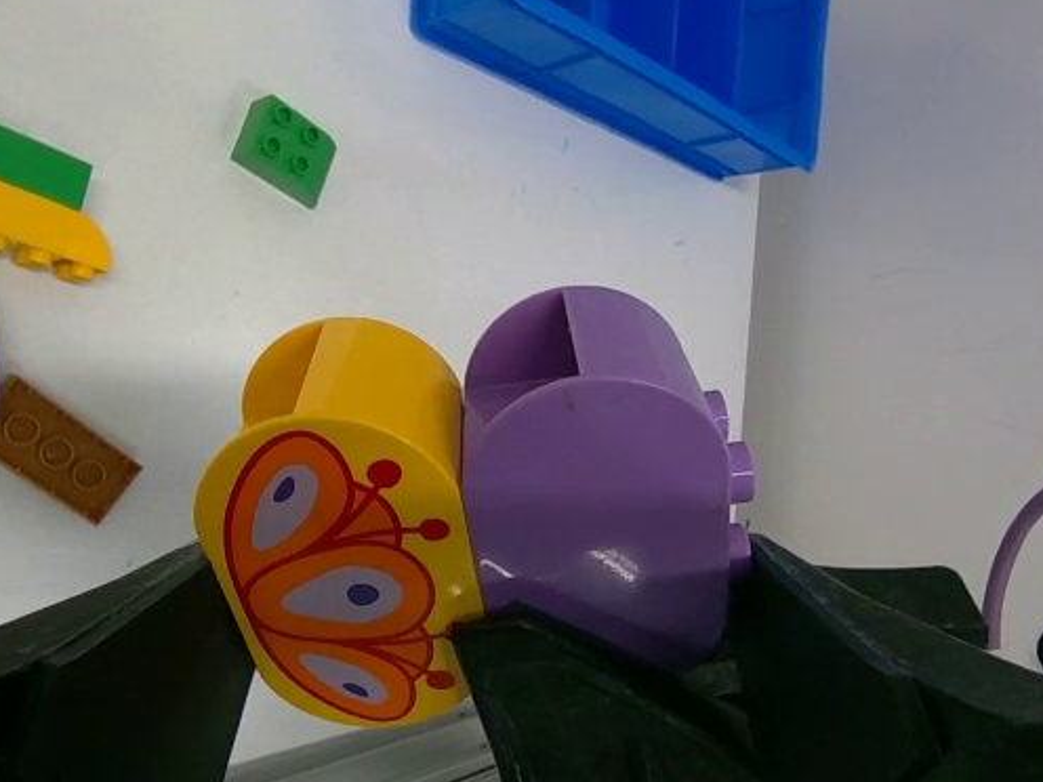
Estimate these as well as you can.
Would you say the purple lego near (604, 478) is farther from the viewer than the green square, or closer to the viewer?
closer
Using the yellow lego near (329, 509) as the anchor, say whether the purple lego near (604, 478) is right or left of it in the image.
right
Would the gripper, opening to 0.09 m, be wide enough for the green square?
yes
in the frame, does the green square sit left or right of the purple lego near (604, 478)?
left
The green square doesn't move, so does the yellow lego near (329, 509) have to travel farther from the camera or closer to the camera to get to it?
farther
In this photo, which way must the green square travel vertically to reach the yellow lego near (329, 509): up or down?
down
